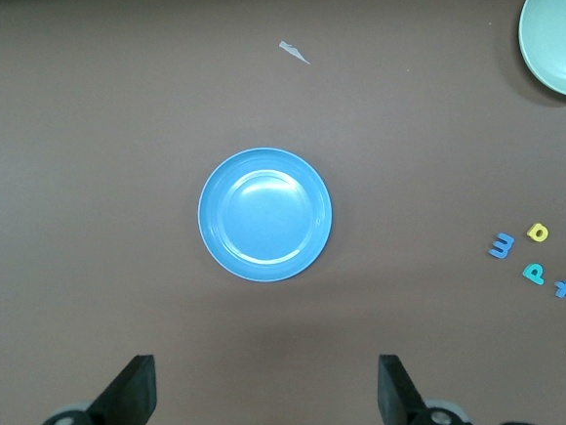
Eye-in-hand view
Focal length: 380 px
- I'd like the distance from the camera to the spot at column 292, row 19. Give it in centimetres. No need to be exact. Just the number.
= 57
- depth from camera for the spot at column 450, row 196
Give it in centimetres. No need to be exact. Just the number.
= 57
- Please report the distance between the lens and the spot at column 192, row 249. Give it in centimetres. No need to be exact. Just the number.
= 59
